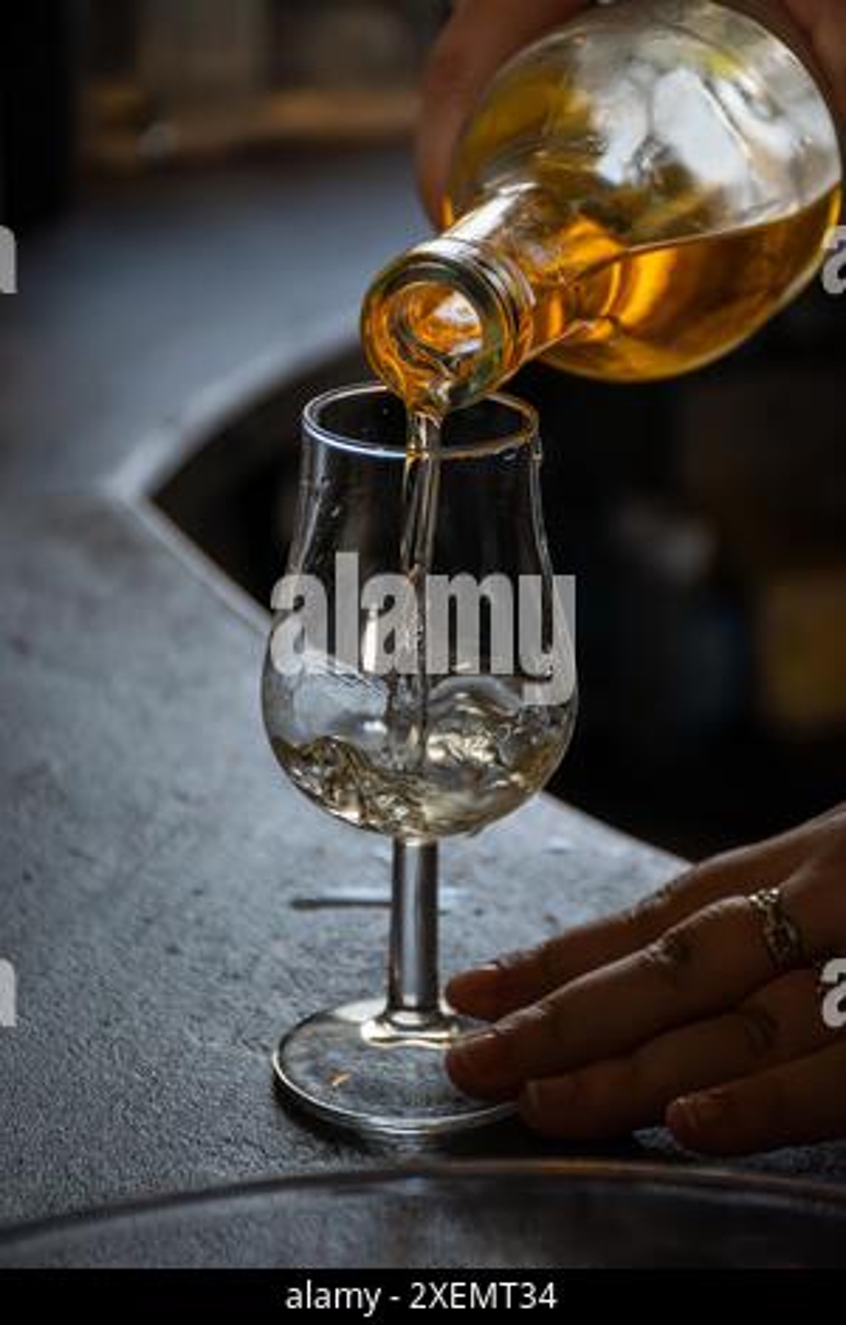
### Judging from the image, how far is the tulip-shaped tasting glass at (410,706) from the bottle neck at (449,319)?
8.1cm

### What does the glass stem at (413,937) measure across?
1.0cm

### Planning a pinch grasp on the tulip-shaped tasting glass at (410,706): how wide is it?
6.5cm

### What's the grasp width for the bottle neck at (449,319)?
3.4cm

